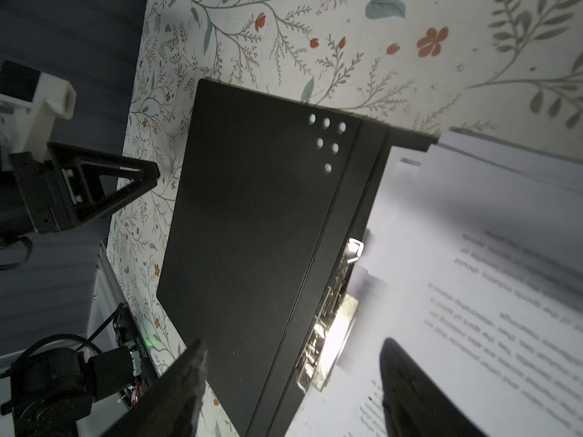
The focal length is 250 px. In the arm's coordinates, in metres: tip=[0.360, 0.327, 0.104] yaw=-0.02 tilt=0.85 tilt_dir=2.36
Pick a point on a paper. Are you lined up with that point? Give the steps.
Paper: pixel (509, 266)
Going straight down, the gripper lands at: (377, 301)
Error right in the image ≈ 0.068 m
Error up in the image ≈ 0.027 m
Image right, in the arm's axes = (cos(yaw), sin(yaw)) = (cos(-0.02), sin(-0.02)) = (1.000, -0.020)
Image up, in the arm's axes = (-sin(yaw), cos(yaw)) = (0.020, 1.000)
Move = error right · image right + error up · image up = 0.068 · (1.000, -0.020) + 0.027 · (0.020, 1.000) = (0.069, 0.026) m
New position = tip + move = (0.360, 0.327) + (0.069, 0.026) = (0.429, 0.353) m
Distance to move = √(0.069² + 0.026²) = 0.074 m
Lined up (within 0.02 m)? 0.074 ≥ 0.02, so no
